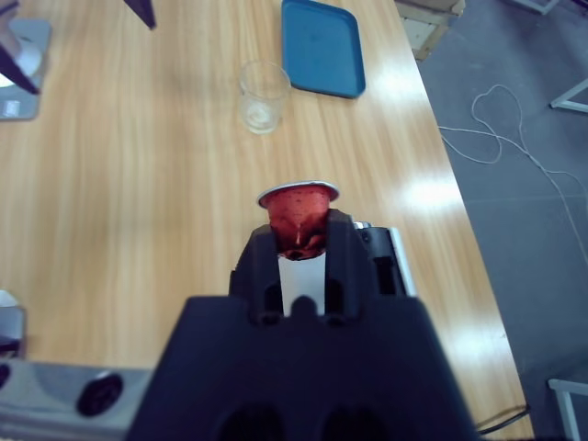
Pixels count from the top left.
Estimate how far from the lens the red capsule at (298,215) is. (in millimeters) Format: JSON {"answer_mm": 112}
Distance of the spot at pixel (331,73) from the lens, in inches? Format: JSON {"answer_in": 21.2}
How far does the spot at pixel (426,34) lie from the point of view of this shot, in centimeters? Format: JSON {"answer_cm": 116.4}
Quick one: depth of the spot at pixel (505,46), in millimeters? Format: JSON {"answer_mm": 2232}
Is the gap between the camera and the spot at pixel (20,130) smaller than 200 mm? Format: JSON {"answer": false}
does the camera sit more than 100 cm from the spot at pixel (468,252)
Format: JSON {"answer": false}
